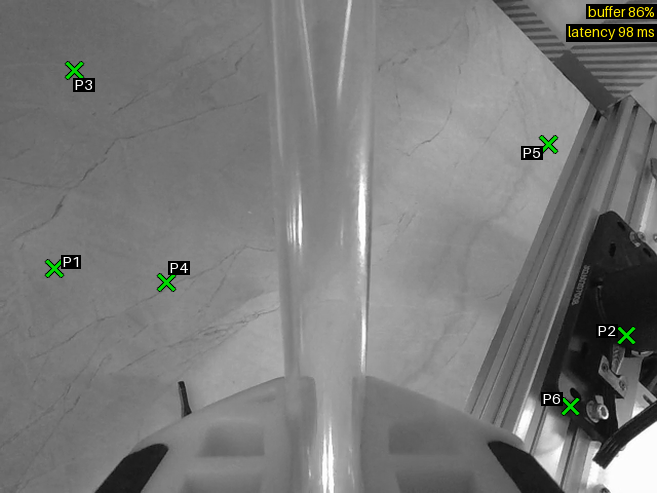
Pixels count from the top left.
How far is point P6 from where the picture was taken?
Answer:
266 mm
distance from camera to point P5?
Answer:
375 mm
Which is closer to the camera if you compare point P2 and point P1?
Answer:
Point P1
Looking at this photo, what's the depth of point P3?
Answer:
210 mm
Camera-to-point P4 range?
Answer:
195 mm
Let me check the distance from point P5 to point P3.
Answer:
380 mm
